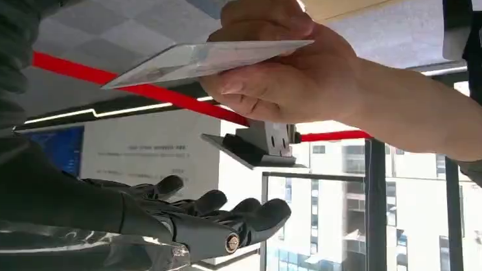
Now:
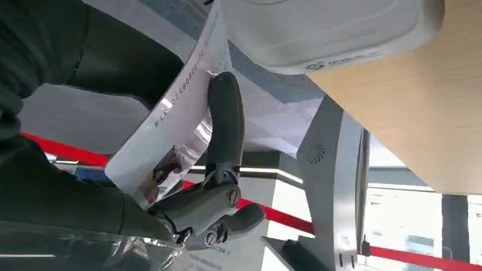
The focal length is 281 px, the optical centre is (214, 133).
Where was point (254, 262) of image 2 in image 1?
[212, 175]
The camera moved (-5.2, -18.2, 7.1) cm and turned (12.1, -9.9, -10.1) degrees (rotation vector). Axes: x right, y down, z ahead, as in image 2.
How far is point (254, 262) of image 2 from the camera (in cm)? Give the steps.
Match in image 1: (212, 175)
Lens distortion: small
Without the rotation = (212, 175) rotated by (-12.1, 9.9, 10.1) degrees = (249, 243)
Shift in y = 243 - 262 = -19 px
Pixels from centre = 243 - 133 = 110 px
Depth = (focal length * move down - pixels from centre * move ahead) / shift = (281 * (-18.2) - 110 * 7.1) / (-19) = (-5114.2 - 781) / (-19) = -5895.2 / (-19) = 310.3 cm
